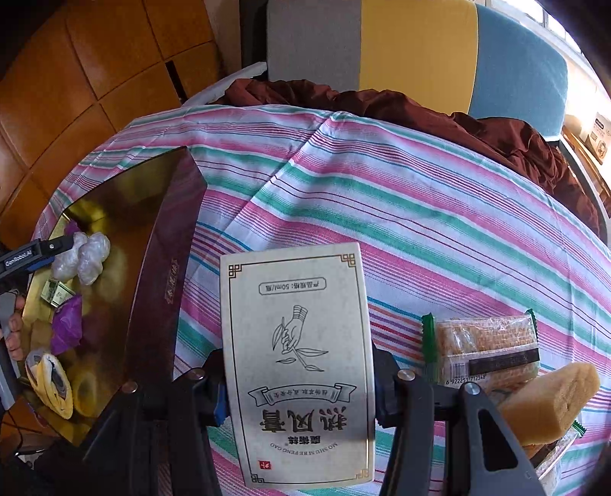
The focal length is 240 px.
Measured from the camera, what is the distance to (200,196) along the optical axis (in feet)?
0.705

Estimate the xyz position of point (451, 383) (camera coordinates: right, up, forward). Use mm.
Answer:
(87, -67, 102)

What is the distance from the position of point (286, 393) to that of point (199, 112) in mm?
513

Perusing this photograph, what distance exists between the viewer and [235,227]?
194mm

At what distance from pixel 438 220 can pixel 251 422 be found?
199 mm

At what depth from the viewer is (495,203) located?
18.2 cm

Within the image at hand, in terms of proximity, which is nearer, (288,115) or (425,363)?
(425,363)

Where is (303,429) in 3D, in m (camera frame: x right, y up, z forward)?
(0.001, -0.054, 0.065)

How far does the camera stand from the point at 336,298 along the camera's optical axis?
7.7 cm

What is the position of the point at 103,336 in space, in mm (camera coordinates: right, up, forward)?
(-193, -69, 162)

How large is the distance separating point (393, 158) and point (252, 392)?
0.247m

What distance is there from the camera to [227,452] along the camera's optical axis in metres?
0.108

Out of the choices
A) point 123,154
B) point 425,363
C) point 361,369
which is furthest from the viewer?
point 123,154

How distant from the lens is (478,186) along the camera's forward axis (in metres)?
0.195

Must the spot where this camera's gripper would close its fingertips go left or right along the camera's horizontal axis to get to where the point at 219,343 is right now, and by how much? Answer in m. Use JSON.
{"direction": "left", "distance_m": 0.057}

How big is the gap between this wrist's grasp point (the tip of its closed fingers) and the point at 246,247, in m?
0.090

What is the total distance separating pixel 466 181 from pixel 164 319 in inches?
12.31

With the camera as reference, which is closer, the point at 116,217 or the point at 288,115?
the point at 116,217

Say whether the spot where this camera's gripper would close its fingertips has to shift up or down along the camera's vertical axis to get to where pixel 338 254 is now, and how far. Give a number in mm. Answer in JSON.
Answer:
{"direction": "up", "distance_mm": 41}

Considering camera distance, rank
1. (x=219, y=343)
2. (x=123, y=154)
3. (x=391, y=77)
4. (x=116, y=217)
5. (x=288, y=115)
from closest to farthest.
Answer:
(x=219, y=343) < (x=116, y=217) < (x=288, y=115) < (x=123, y=154) < (x=391, y=77)

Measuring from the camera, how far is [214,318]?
16.1 centimetres

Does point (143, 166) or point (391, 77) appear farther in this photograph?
point (391, 77)

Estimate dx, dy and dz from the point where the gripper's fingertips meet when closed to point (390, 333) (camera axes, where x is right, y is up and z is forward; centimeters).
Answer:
(5.7, -0.7, 1.0)

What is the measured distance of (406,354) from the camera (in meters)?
0.131

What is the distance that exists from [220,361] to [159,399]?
1.17 inches

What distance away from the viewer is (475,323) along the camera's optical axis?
11.7 cm

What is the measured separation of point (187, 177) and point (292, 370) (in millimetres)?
194
